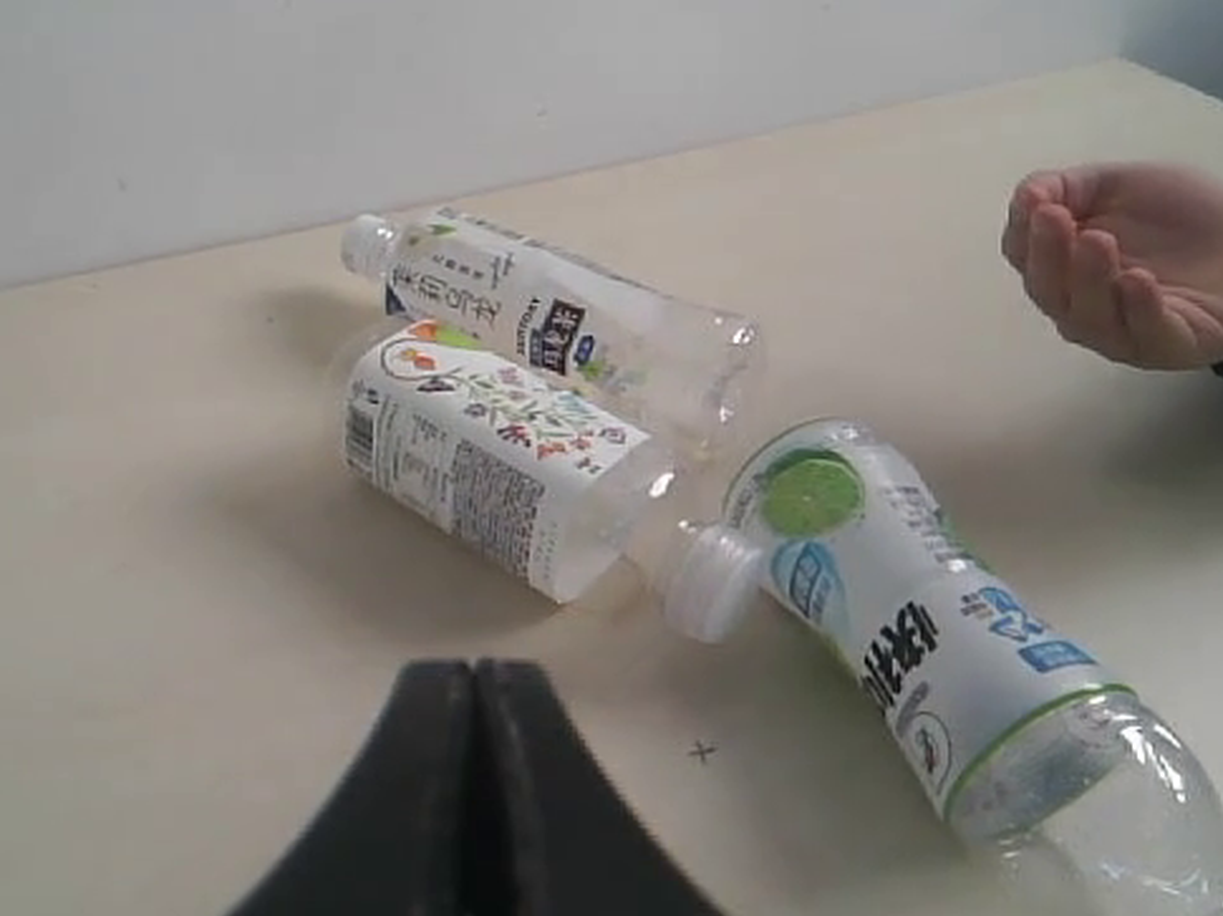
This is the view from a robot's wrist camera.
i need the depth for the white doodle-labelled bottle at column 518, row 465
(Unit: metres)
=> ~0.445 metres
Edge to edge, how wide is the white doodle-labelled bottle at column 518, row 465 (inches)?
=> ~2.7 inches
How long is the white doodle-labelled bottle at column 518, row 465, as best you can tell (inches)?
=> ~6.8 inches
